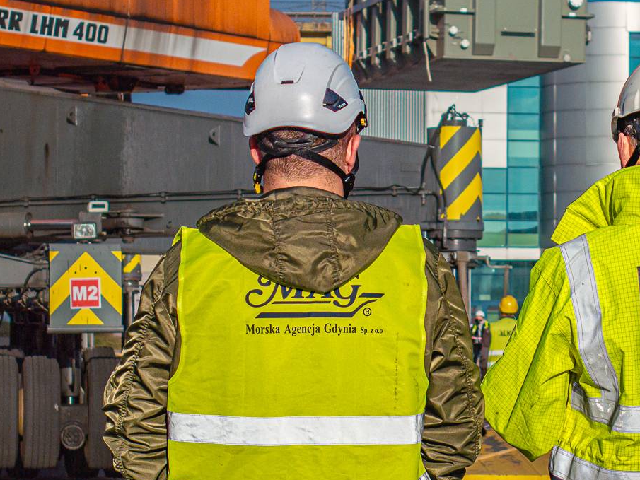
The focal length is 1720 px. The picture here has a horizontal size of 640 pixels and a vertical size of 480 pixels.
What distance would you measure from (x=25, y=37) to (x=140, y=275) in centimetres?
251

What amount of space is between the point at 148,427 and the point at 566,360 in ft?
3.12

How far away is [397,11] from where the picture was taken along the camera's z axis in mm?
18430

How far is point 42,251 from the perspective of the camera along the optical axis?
1493 cm

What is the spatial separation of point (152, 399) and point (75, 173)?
10692mm

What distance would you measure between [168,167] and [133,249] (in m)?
0.74

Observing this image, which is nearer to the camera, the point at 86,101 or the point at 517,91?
the point at 86,101

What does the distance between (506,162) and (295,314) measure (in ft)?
192

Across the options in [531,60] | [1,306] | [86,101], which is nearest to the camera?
[86,101]

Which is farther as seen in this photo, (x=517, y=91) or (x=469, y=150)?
(x=517, y=91)

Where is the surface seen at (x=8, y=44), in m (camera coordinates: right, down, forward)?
(-2.36, -1.49, 13.32)

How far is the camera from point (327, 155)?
3559mm

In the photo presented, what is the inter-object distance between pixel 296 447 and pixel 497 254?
58412 millimetres

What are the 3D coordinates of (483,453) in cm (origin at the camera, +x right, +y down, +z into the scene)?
(162, 213, 1712)

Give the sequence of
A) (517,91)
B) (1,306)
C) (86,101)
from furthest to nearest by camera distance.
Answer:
(517,91), (1,306), (86,101)

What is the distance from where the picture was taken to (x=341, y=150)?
11.8 feet

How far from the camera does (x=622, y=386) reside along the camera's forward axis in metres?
3.76

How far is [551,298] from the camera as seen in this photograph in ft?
12.5

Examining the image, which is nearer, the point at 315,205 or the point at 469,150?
the point at 315,205

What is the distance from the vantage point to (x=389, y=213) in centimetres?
354

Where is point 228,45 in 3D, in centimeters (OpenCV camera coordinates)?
(-79, -167, 1489)

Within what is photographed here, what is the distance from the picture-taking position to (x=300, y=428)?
11.0 feet

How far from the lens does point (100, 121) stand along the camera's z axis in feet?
45.7
